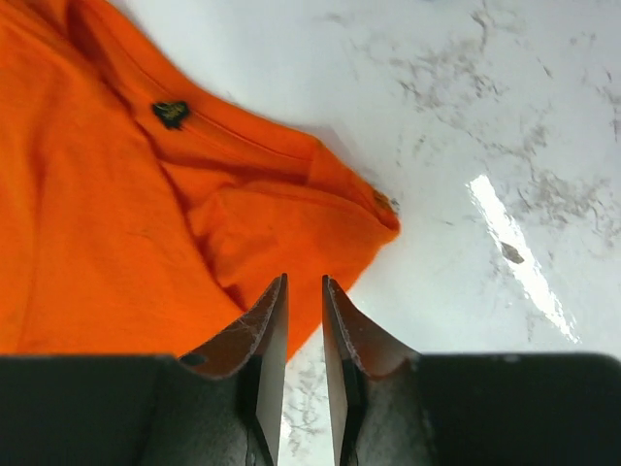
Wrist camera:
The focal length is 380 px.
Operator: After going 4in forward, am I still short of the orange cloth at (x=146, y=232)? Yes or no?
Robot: no
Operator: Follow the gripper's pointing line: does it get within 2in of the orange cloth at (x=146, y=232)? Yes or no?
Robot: no
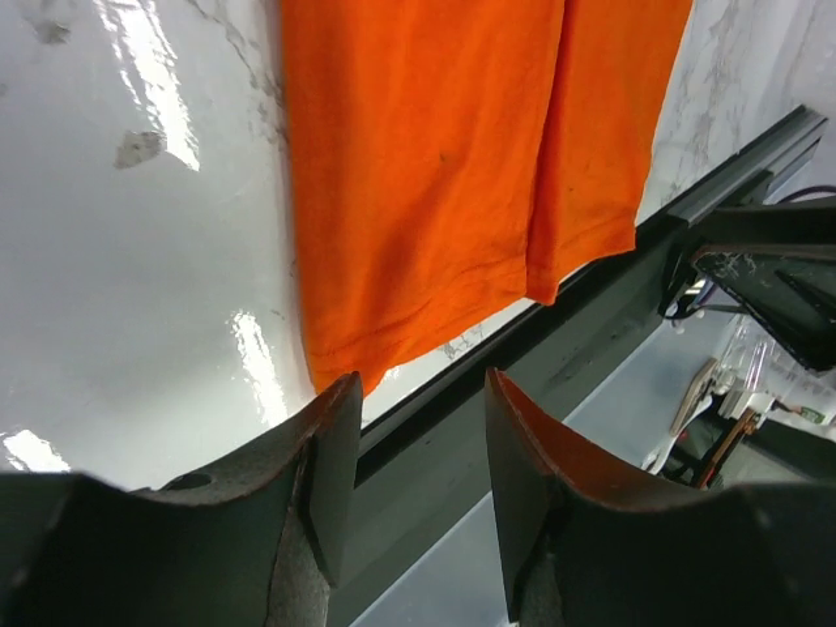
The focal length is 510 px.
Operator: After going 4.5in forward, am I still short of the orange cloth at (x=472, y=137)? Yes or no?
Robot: no
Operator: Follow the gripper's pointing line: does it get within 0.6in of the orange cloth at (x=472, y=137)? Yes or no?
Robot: no
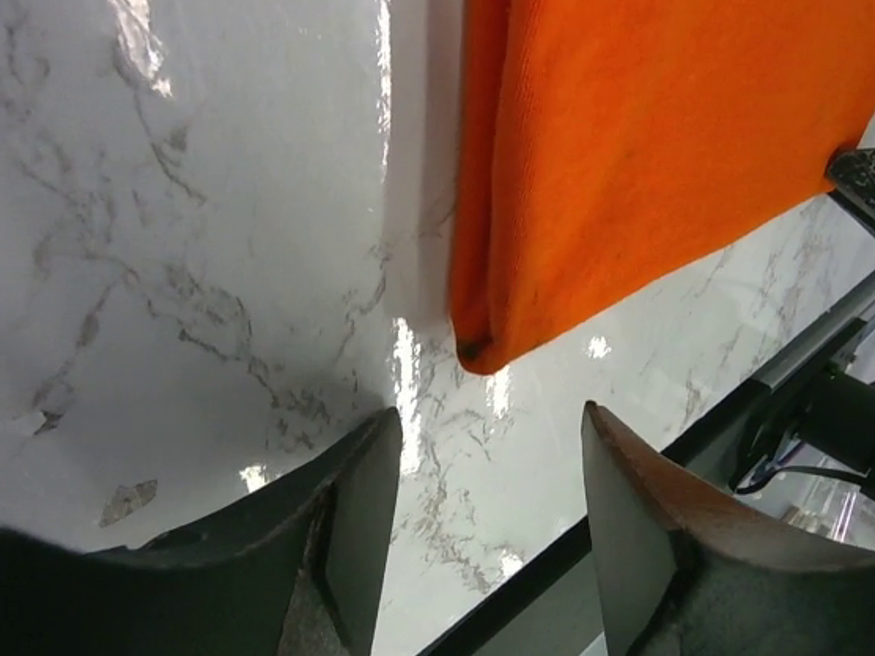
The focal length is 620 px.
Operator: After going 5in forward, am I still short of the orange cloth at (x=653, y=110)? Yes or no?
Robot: no
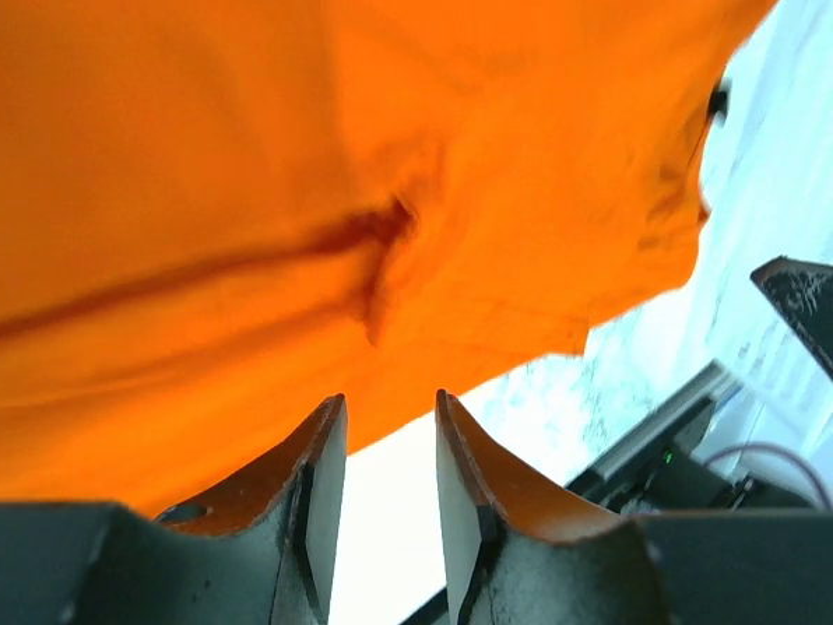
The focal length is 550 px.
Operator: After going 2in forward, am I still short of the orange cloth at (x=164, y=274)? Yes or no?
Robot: no
